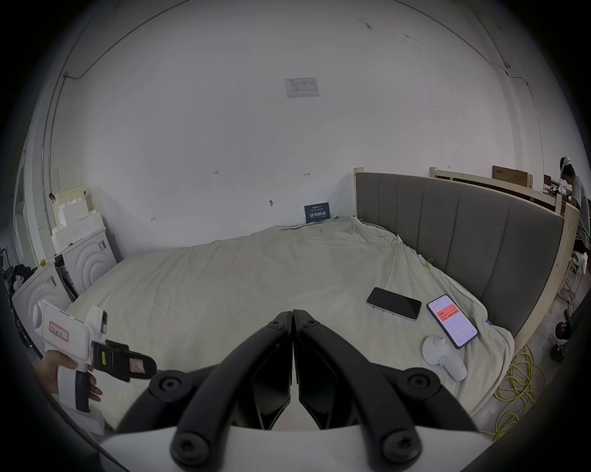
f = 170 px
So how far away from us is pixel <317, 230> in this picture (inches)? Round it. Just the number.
40

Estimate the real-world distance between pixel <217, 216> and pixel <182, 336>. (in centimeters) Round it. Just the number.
92

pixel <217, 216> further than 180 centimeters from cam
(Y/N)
N

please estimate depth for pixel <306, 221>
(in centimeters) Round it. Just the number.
126

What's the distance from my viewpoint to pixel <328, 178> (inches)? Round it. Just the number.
46

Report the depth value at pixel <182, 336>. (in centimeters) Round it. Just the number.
39

